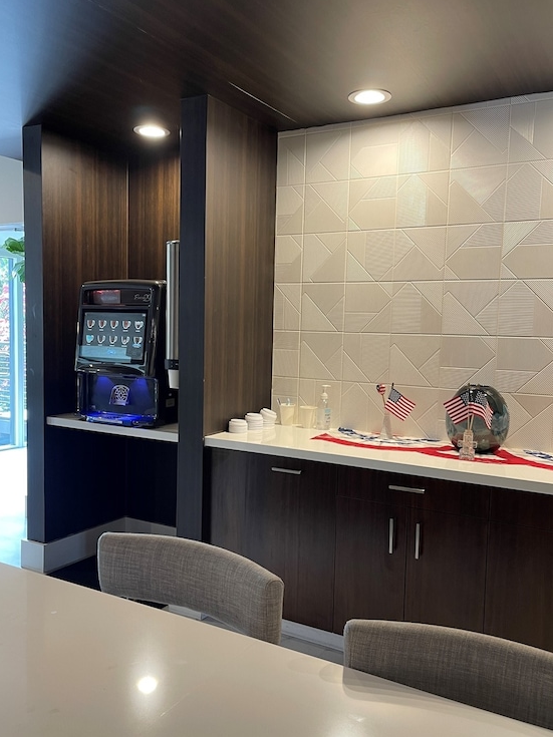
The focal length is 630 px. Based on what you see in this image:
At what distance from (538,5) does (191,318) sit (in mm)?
1745

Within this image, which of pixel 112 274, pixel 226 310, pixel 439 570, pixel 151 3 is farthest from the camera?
pixel 112 274

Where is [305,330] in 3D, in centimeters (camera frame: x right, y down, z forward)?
(15, -20, 327)

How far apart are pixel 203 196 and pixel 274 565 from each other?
1.66 m

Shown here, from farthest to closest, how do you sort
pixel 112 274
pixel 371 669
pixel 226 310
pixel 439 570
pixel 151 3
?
pixel 112 274, pixel 226 310, pixel 439 570, pixel 151 3, pixel 371 669

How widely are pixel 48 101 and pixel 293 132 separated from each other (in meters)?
1.19

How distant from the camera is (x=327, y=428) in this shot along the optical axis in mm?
3137

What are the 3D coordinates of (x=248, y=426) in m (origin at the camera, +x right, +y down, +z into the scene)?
(-0.13, 0.28, 3.00)

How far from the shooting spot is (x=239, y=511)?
2.82 metres

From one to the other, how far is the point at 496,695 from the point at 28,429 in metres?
3.06

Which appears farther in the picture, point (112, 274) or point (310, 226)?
point (112, 274)

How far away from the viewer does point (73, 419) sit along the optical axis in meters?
3.34

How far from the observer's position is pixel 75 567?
11.8 ft

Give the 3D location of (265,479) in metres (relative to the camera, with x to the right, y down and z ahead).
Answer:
(-0.05, 0.49, 2.75)

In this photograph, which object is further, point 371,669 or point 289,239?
point 289,239

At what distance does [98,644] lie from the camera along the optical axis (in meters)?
1.07

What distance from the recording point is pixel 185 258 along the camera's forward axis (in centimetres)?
286

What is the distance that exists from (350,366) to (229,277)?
0.75 meters

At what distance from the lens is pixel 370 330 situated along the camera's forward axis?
308 centimetres

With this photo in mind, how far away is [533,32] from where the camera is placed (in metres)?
2.11

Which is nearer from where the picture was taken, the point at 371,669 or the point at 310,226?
the point at 371,669

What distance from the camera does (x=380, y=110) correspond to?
115 inches

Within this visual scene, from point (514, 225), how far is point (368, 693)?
90.2 inches
